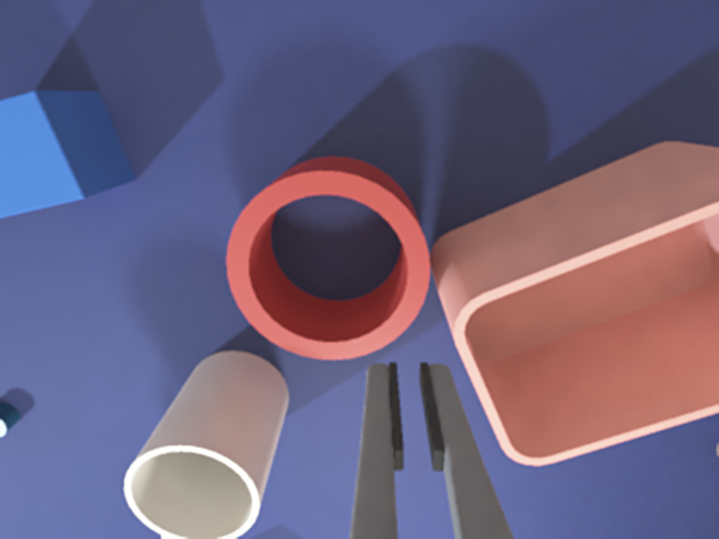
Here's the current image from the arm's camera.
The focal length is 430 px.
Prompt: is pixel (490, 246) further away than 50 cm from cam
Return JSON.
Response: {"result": false}

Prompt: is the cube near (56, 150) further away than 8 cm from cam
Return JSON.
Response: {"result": true}

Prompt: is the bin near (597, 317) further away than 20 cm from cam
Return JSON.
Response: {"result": true}

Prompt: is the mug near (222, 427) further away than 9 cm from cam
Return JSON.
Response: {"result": true}

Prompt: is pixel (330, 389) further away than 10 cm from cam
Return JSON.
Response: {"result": true}

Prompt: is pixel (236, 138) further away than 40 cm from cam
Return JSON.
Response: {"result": false}

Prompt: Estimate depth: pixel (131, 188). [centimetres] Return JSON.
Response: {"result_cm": 24.0}

